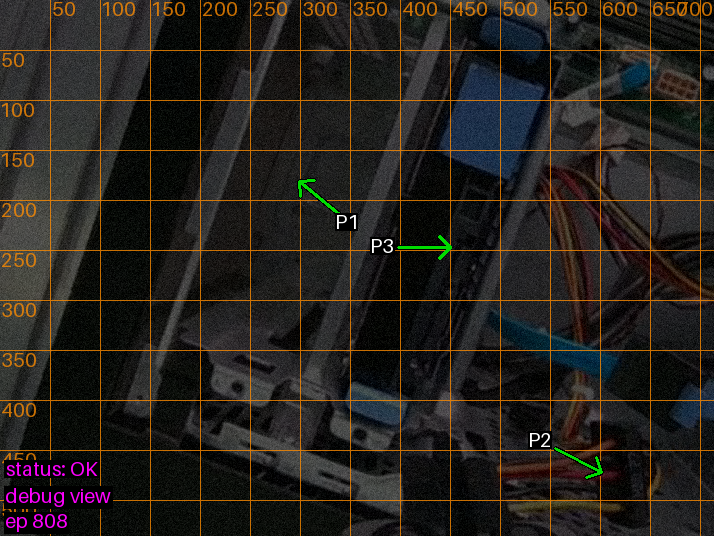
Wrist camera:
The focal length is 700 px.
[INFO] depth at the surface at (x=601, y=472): 167 millimetres.
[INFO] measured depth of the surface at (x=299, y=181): 345 millimetres.
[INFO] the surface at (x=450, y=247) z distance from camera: 192 millimetres.
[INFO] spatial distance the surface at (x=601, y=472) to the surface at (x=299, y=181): 218 millimetres.
